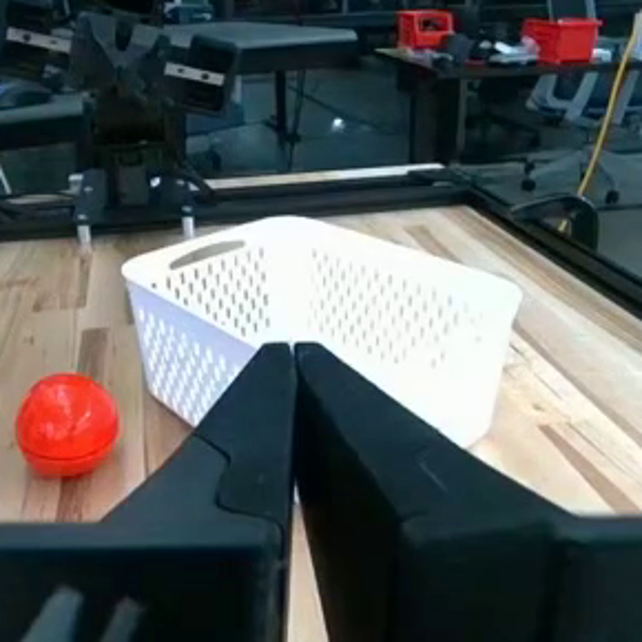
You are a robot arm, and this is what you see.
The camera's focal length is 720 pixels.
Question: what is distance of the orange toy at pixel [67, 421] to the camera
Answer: approximately 36.9 cm

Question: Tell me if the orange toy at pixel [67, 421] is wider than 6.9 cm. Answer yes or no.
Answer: no

